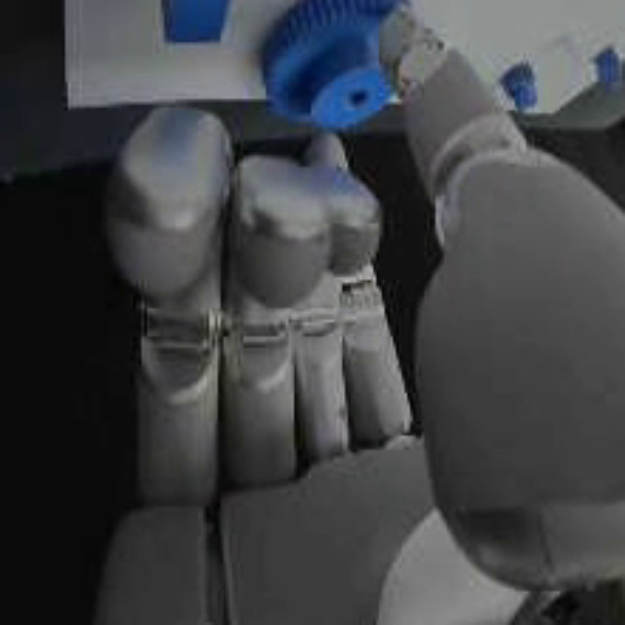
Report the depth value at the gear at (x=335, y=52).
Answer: about 109 millimetres
